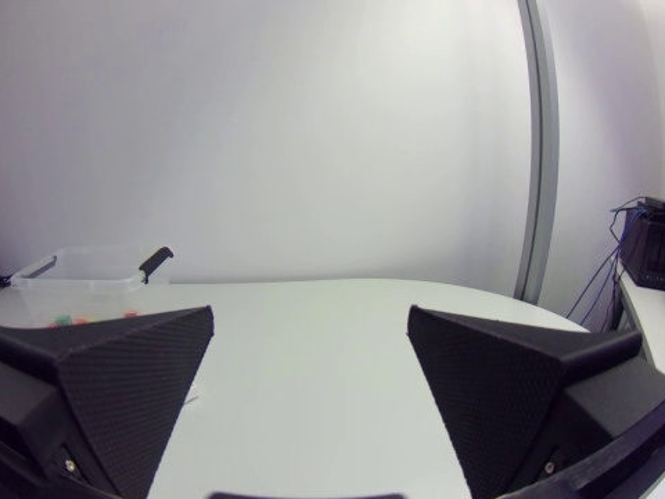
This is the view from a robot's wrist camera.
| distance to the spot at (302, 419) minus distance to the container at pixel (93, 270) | -123 mm |
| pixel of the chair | chair not found |
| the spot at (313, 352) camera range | 514 mm |
